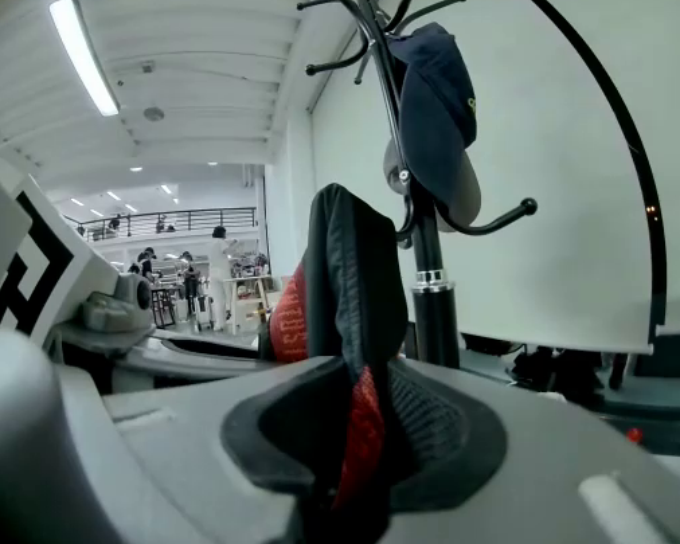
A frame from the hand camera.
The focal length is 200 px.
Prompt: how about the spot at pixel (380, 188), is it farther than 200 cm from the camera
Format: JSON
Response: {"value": false}

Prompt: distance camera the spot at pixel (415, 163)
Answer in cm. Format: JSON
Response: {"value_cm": 15.3}

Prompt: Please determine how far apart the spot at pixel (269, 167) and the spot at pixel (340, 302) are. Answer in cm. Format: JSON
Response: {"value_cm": 347.4}

